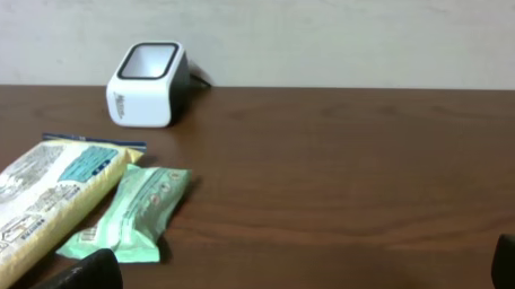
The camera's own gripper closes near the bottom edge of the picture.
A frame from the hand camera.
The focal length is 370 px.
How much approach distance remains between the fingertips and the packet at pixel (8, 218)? Still 16.6 centimeters.
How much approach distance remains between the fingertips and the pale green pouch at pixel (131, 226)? Still 15.9 centimeters.
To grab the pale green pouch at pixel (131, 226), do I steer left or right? That's left.
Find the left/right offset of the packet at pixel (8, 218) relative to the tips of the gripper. It comes to 23.3 centimeters left.
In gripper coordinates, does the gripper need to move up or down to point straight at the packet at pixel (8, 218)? In the tool frame, pointing straight at the packet at pixel (8, 218) requires the gripper to move down.
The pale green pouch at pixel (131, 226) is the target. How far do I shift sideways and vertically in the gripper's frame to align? It's 13.0 centimeters left and 10.7 centimeters down in the gripper's frame.
